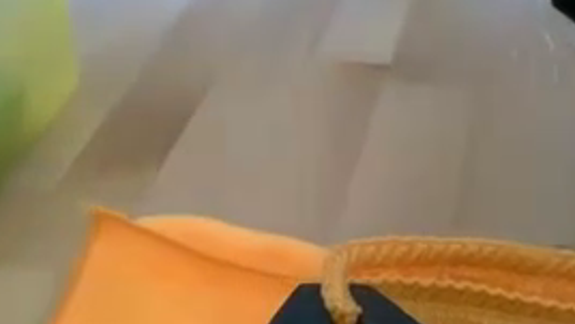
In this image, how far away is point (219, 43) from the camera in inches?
16.55

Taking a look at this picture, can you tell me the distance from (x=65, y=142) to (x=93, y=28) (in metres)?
0.12

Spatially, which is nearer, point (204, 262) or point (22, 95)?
point (204, 262)

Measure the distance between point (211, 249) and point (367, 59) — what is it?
162 mm

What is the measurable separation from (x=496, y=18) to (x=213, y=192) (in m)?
0.20

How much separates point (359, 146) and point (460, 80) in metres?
0.07

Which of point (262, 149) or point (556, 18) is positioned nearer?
point (262, 149)

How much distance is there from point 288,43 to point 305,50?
13mm

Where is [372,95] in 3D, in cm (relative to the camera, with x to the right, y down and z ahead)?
(4.4, -3.4, 36.7)

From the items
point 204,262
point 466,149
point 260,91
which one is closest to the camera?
point 204,262

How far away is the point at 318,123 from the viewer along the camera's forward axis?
0.35m

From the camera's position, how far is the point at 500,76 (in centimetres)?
36.8

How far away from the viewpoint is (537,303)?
0.432 feet

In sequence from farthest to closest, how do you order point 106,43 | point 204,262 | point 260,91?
point 106,43
point 260,91
point 204,262

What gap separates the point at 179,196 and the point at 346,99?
10.4cm

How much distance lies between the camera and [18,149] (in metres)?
0.35

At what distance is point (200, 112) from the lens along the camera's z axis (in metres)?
0.37

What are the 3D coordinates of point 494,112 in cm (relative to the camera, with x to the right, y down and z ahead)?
(10.1, -2.4, 34.5)

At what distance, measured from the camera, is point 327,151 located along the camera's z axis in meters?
0.34

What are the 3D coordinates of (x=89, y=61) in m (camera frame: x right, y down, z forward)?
(-0.121, -0.061, 0.423)

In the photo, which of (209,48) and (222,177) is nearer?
(222,177)

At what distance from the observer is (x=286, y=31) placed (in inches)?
16.73

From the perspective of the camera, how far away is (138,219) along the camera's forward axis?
0.981ft
